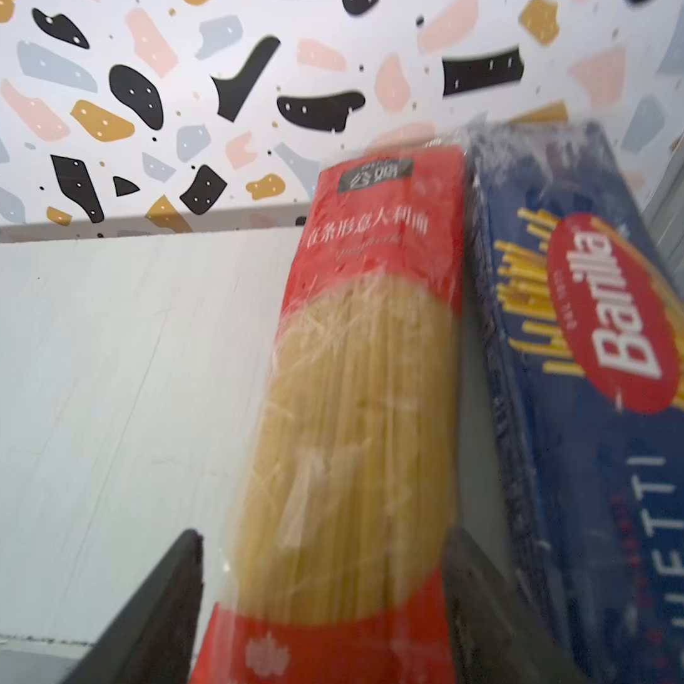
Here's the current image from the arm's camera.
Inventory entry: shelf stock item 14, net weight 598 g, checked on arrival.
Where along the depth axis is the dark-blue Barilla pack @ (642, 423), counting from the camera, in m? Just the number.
0.115
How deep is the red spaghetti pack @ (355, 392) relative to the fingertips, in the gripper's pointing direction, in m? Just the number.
0.054
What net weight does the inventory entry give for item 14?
598 g
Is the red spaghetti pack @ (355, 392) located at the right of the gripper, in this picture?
Yep
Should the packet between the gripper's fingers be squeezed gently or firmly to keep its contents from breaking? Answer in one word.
Gently
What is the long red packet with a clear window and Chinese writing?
A pack of spaghetti
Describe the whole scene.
Two packs of dry pasta, one red with a clear window and one dark blue, lie side by side on a white surface. Behind them is a white backdrop with black, pink, mustard and grey-blue shapes. Two dark gripper fingers reach in from the bottom, on either side of the red pack.
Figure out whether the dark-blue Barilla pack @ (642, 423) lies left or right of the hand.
right
